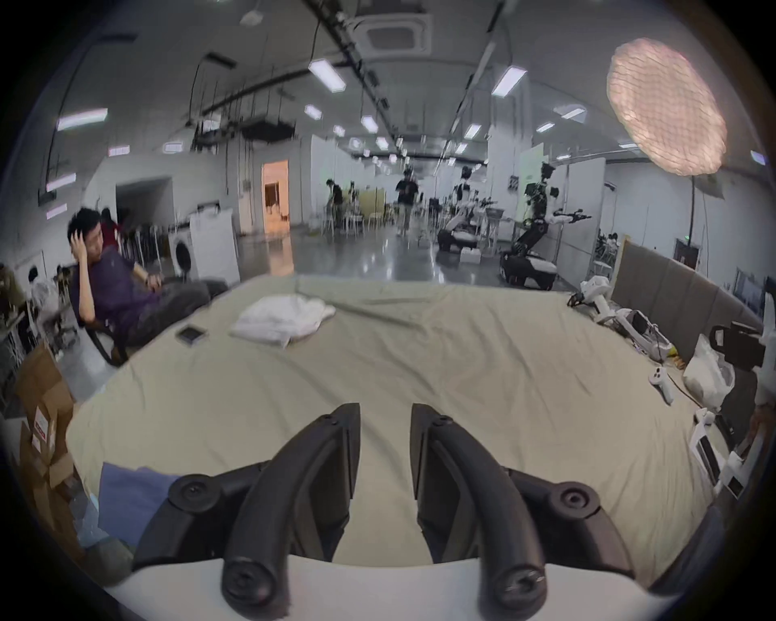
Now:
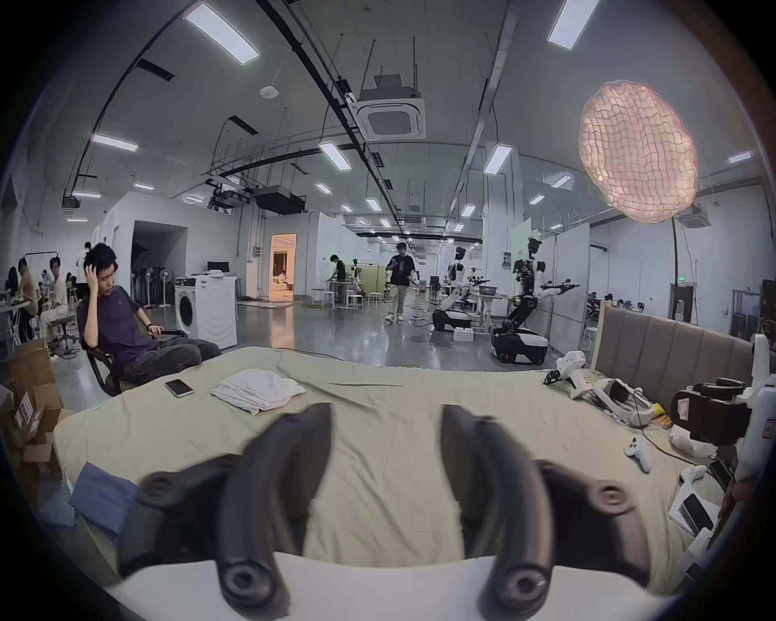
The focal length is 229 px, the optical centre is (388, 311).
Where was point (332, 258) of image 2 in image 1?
[328, 183]
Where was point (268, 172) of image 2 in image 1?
[253, 101]
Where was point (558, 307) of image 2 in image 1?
[567, 236]
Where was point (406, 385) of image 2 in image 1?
[439, 299]
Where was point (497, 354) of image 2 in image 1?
[506, 276]
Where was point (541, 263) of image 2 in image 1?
[554, 189]
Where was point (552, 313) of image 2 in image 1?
[560, 242]
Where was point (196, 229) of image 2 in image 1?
[180, 177]
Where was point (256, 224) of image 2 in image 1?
[244, 157]
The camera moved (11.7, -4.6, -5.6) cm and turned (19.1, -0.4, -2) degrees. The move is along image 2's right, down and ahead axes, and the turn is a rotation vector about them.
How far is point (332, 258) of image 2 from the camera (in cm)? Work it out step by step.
In image 1: (328, 183)
Lens distortion: too large to triangulate
Depth by eye ≈ 687.1 cm
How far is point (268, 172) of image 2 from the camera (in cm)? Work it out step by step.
In image 1: (253, 101)
Lens distortion: too large to triangulate
Depth by eye ≈ 562.4 cm
